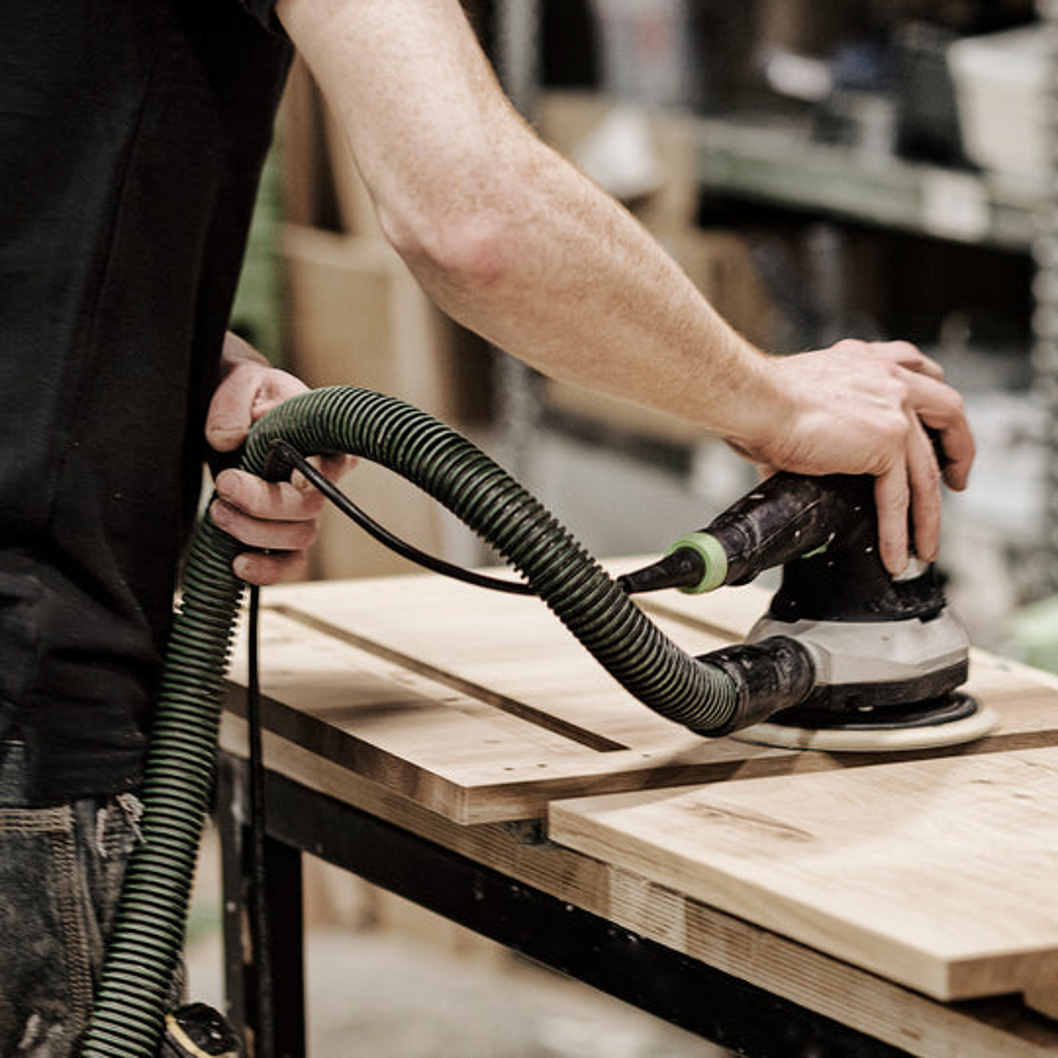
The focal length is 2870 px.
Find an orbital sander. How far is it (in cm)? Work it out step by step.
Location: (835, 618)
Edges: (725, 512), (957, 743)
Size in pixels = √((957 − 725)² + (743 − 512)²) = 327 px
Real size ≈ 18.8 cm
Distance from the camera = focal length × real size ÷ size in pixels = 2870 × 18.8 ÷ 327 = 165.0 cm
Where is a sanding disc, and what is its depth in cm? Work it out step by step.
Location: (872, 735)
Edges: (733, 737), (994, 729)
Size in pixels = √((994 − 733)² + (737 − 729)²) = 261 px
Real size ≈ 14.9 cm
Distance from the camera = focal length × real size ÷ size in pixels = 2870 × 14.9 ÷ 261 = 163.8 cm
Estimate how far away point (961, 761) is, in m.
1.616
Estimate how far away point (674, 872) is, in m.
1.447
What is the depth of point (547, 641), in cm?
188.6
